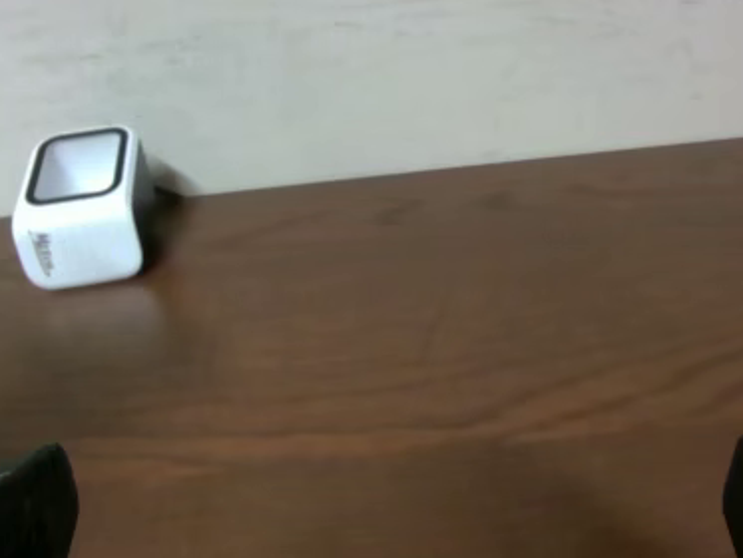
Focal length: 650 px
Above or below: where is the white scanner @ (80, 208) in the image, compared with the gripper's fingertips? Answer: above
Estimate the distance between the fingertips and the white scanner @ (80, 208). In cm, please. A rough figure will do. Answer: 44
